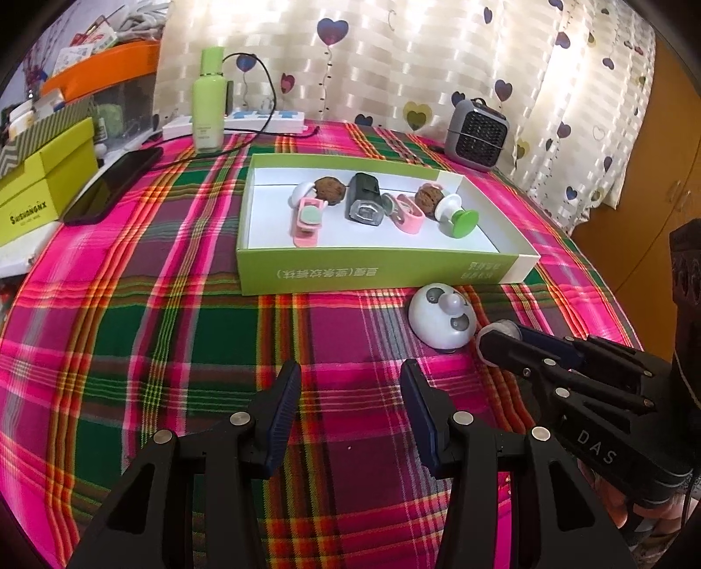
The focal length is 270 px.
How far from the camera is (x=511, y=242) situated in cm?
23.0

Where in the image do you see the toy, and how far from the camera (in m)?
(443,322), 0.151 m

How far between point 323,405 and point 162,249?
0.164 m

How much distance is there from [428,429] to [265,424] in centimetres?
5.0

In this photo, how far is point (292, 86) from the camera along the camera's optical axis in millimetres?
420

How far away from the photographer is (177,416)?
0.336 feet

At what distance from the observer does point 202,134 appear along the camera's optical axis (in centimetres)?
26.8

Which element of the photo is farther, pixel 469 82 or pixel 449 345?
pixel 469 82

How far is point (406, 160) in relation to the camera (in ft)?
1.224

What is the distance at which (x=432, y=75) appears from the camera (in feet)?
1.446

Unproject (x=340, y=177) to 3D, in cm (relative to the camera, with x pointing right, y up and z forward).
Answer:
(-1.0, 12.3, 25.4)

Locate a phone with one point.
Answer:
(114, 184)

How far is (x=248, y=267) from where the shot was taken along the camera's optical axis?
0.138 metres

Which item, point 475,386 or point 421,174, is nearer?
point 475,386

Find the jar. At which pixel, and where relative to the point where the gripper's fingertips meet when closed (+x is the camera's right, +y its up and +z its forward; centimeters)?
(500, 329), offset (9.0, 1.6, 1.2)

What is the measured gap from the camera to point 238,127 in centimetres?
34.9

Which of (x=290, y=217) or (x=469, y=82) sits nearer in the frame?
(x=290, y=217)

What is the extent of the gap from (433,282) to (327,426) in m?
0.121

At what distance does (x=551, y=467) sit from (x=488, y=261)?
0.158 metres

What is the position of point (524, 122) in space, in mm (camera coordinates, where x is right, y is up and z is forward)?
(449, 452, 476)
